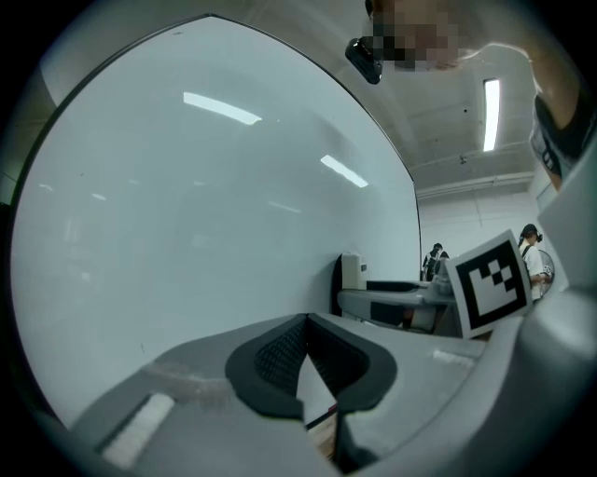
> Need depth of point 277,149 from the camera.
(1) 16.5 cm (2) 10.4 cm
(1) 16.5 cm
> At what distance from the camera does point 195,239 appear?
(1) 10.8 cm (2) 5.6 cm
(1) 10.8 cm
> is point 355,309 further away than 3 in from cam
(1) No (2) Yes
(2) Yes
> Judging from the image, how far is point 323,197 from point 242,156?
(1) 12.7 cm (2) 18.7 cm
(1) 12.7 cm
